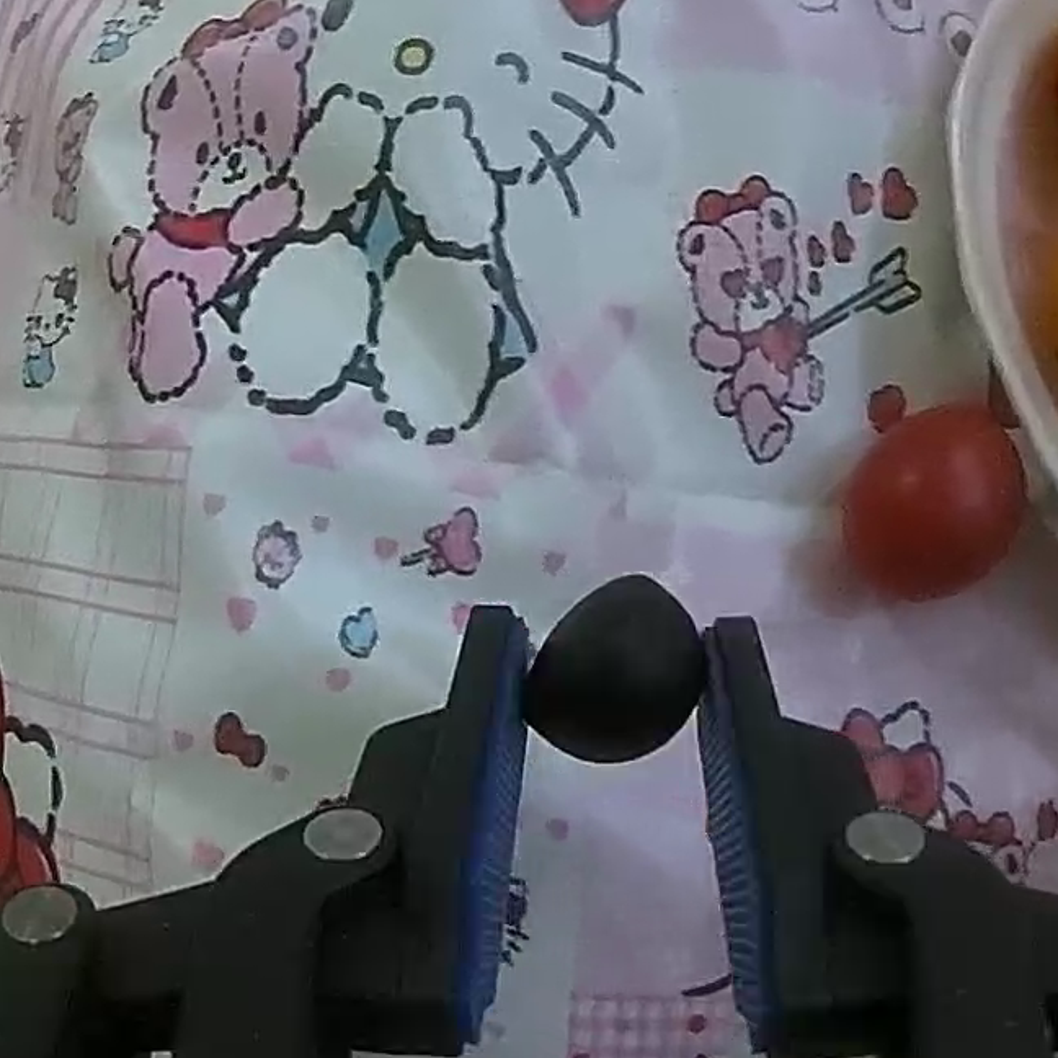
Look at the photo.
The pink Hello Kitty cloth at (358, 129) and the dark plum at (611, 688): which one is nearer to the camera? Between the pink Hello Kitty cloth at (358, 129) and the dark plum at (611, 688), the lens is nearest to the dark plum.
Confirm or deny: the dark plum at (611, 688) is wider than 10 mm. yes
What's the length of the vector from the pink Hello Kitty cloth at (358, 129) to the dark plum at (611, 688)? A straight line from the pink Hello Kitty cloth at (358, 129) to the dark plum at (611, 688) would be 116 mm long.
